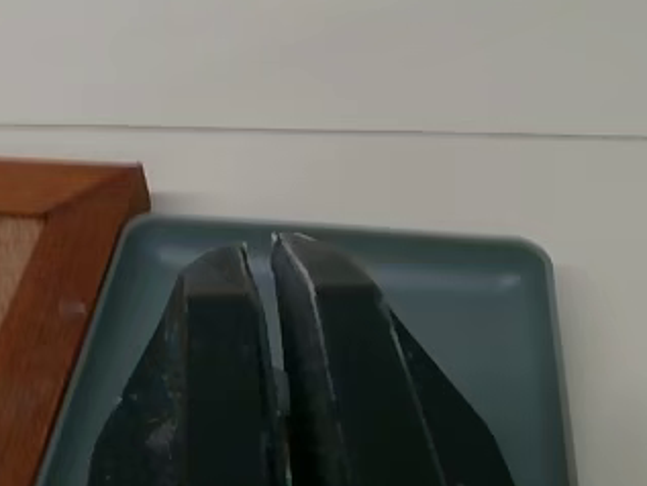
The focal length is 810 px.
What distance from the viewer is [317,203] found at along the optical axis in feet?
0.638

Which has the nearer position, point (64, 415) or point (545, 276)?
point (64, 415)

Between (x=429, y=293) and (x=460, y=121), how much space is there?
5.8 cm

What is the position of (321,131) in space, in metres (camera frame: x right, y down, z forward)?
(-0.001, -0.029, 0.211)

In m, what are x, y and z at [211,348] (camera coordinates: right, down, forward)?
(-0.010, 0.009, 0.071)

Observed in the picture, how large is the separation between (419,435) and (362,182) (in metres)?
0.137

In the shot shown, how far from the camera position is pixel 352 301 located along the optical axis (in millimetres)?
77

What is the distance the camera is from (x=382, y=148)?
0.207 meters

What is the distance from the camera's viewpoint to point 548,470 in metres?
0.149

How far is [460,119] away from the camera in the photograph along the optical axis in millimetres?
215

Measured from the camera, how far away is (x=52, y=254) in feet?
0.568

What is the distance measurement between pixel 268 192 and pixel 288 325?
117 millimetres

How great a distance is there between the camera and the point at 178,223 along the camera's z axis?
180mm

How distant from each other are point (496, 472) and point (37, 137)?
0.569 ft

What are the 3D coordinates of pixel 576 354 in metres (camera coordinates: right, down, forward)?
(0.049, 0.022, 0.170)

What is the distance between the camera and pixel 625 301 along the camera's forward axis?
0.178 m

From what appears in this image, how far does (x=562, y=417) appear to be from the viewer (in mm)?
154

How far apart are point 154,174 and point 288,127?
38 mm

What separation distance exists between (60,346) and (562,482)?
3.74 inches
